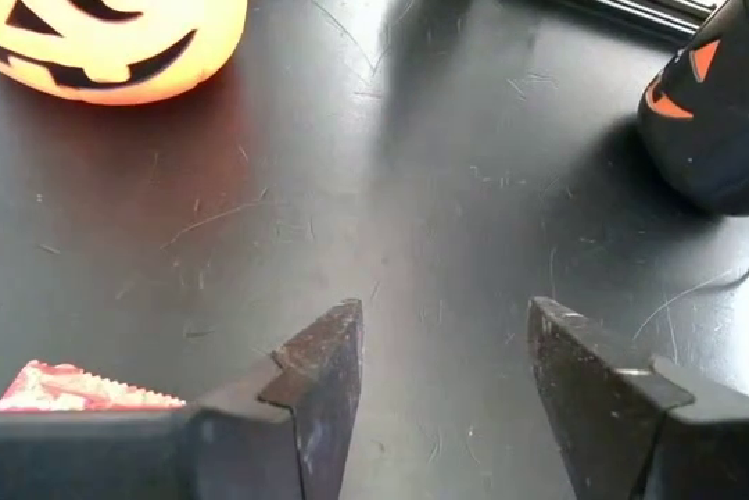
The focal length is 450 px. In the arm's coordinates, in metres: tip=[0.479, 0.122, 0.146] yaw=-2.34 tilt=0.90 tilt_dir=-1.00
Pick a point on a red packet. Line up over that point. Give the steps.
Red packet: at (60, 388)
Spot straight below the gripper: (343, 416)
Error right in the picture: about -0.127 m
Error up in the picture: about 0.004 m
Picture right, in the arm's axes = (cos(yaw), sin(yaw)) = (cos(-2.34), sin(-2.34)) = (-0.696, -0.718)
Picture up, in the arm's axes = (-sin(yaw), cos(yaw)) = (0.718, -0.696)
Move = error right * picture right + error up * picture up = -0.127 * (-0.696, -0.718) + 0.004 * (0.718, -0.696) = (0.091, 0.088) m
New position = tip + move = (0.479, 0.122) + (0.091, 0.088) = (0.570, 0.210) m
Distance to move = sqrt(0.091^2 + 0.088^2) = 0.127 m
Lined up before the move (within 0.02 m)? 0.127 >= 0.02, so no
